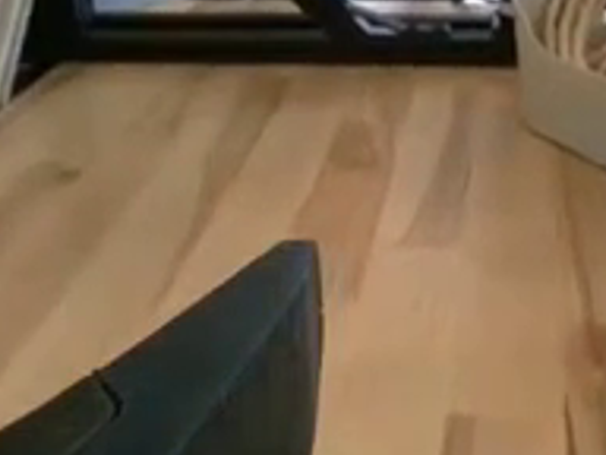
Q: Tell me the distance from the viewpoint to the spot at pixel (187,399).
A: approx. 74 mm
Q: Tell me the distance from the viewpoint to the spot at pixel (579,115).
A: approx. 573 mm
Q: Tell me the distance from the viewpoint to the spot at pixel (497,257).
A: approx. 488 mm
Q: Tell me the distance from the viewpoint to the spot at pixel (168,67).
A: approx. 773 mm
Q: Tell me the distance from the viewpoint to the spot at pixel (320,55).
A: approx. 767 mm
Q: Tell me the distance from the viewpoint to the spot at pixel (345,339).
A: approx. 439 mm
